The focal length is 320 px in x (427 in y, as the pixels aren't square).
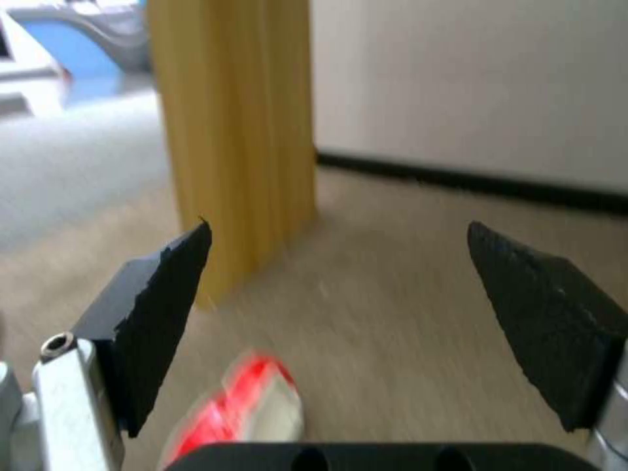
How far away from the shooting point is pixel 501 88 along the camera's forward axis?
0.722 m

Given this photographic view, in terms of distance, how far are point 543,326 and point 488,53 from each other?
78.3cm

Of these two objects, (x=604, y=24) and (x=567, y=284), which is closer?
(x=567, y=284)

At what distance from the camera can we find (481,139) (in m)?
0.775

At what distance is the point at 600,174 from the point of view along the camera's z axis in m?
0.676

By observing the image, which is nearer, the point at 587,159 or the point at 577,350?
the point at 577,350

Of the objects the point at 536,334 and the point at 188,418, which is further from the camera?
the point at 188,418

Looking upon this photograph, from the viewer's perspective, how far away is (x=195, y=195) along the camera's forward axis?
0.522 metres

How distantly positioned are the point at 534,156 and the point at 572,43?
181 mm

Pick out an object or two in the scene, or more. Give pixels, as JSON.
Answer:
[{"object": "desk leg", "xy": [235, 131]}, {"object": "cup", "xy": [245, 409]}]

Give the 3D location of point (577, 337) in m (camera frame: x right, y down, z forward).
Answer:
(0.063, 0.019, 0.076)

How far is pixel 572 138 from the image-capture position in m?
0.683

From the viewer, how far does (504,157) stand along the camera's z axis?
2.494 ft

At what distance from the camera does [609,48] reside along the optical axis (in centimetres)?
61.4

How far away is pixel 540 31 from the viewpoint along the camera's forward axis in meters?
0.659

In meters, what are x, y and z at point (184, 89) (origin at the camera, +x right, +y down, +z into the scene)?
(-0.193, -0.162, 0.468)

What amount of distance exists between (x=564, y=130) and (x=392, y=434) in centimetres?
66.9
